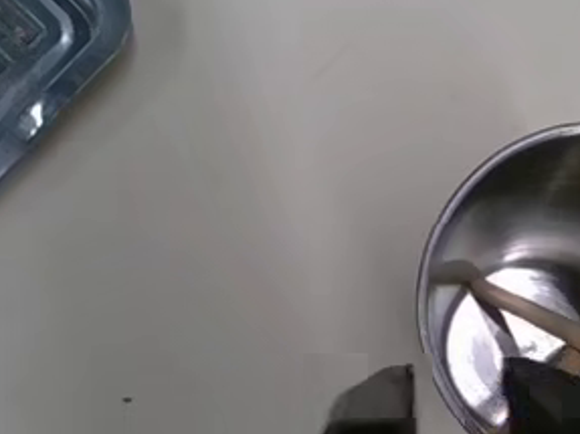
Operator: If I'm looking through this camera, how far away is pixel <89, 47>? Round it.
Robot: About 24 cm.
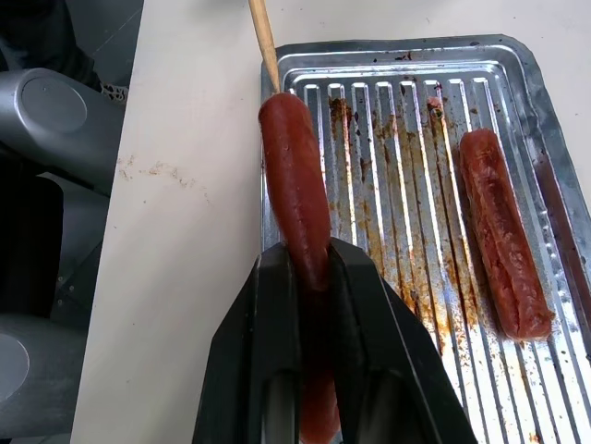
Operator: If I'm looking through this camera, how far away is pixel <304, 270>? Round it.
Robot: About 8 cm.
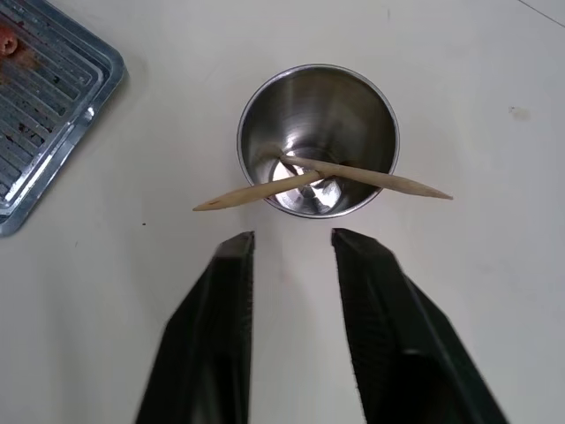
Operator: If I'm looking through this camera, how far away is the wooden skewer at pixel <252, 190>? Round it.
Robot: About 18 cm.
